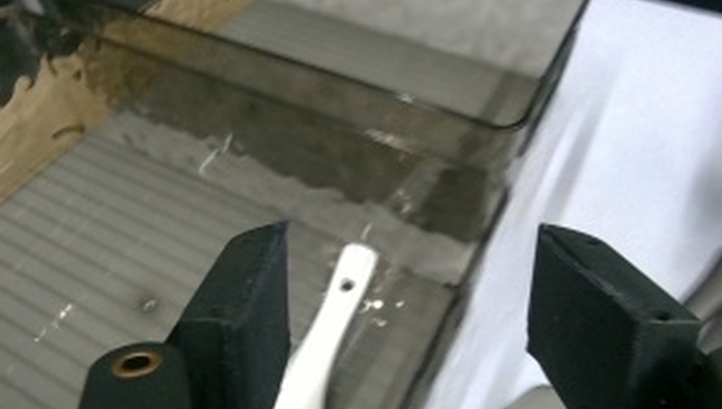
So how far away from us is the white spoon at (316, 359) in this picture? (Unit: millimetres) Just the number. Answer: 223
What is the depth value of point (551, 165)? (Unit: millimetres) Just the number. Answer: 308
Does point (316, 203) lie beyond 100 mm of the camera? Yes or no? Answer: yes
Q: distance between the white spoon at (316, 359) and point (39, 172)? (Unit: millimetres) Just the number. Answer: 196
